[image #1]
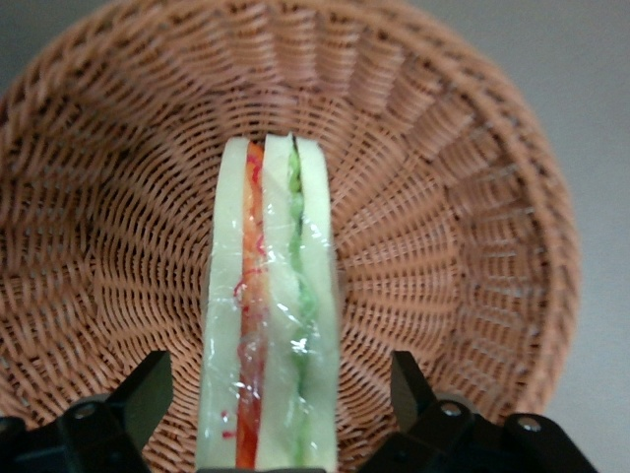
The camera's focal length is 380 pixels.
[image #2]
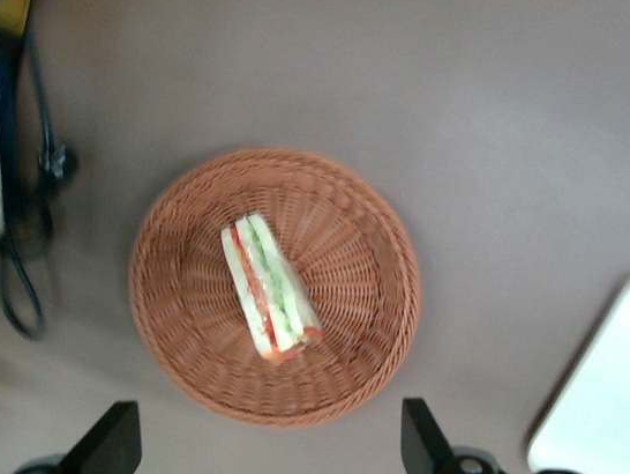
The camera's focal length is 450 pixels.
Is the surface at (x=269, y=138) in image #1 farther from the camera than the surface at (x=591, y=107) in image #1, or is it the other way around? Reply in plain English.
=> I'd go with the surface at (x=591, y=107) in image #1.
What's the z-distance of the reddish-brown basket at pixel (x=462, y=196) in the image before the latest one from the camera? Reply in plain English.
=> Estimated at 0.197 m.
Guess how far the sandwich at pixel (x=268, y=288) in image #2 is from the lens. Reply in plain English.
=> The sandwich at pixel (x=268, y=288) in image #2 sits about 0.407 m away.
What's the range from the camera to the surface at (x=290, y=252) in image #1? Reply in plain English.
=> The surface at (x=290, y=252) in image #1 sits about 0.152 m away.
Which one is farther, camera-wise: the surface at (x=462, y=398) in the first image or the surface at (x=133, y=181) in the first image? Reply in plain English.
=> The surface at (x=133, y=181) in the first image sits farther back.
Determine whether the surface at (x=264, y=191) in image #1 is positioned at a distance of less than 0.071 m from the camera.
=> No
